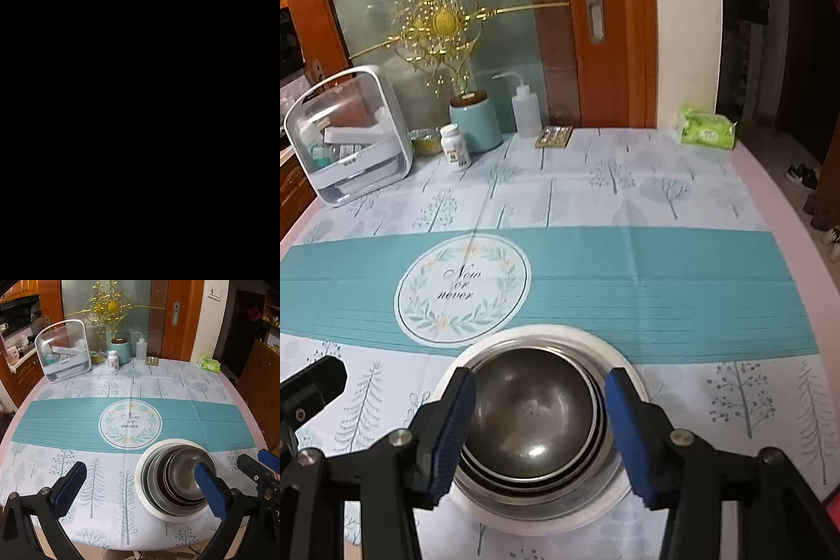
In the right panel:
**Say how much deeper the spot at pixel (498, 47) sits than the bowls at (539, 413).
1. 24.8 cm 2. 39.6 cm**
2

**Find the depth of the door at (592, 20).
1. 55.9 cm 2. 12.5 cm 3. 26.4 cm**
1

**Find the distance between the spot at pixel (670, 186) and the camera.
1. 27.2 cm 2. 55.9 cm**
2

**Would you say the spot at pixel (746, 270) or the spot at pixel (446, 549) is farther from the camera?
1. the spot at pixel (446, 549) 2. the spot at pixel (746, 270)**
2

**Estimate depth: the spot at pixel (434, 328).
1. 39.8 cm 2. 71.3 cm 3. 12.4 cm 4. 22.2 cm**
1

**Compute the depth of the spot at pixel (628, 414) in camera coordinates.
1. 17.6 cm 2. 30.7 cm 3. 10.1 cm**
3

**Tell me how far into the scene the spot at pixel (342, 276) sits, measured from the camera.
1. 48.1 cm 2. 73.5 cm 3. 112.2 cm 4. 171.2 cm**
1

